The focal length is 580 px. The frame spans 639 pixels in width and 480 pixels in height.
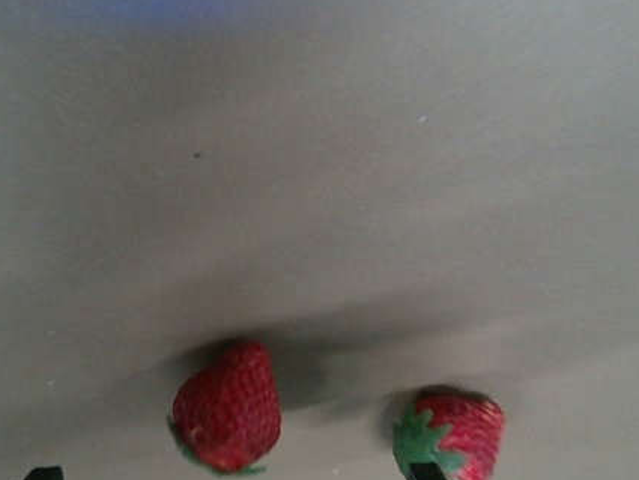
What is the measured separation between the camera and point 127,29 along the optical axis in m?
0.126

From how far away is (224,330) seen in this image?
0.570 feet

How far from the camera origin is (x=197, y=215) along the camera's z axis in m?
0.152

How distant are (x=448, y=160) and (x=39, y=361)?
0.134m

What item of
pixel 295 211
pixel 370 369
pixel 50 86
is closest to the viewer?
pixel 50 86

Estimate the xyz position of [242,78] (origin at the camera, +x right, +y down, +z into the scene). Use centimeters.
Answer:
(-1.8, -3.7, 13.5)

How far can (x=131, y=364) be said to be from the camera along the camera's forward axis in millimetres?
177

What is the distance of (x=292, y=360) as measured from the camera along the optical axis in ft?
0.602

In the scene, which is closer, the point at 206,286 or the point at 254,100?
the point at 254,100

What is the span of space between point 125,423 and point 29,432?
33 millimetres

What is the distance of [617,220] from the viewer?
0.551 feet

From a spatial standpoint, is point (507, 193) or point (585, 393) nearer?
point (507, 193)

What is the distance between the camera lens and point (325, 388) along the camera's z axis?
192 mm

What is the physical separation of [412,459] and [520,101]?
112mm

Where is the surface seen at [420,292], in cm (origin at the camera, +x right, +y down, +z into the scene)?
(2.9, 1.6, 17.4)

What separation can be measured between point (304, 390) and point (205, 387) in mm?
37

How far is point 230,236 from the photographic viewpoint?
0.157 m

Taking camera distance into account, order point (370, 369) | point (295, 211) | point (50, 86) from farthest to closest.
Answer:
point (370, 369)
point (295, 211)
point (50, 86)

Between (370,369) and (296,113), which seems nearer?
(296,113)

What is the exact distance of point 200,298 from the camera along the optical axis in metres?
0.167

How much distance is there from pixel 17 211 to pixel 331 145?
0.271 feet

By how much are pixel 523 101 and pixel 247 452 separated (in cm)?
12.1

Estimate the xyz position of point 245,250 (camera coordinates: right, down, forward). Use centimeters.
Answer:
(-2.0, 0.3, 15.9)
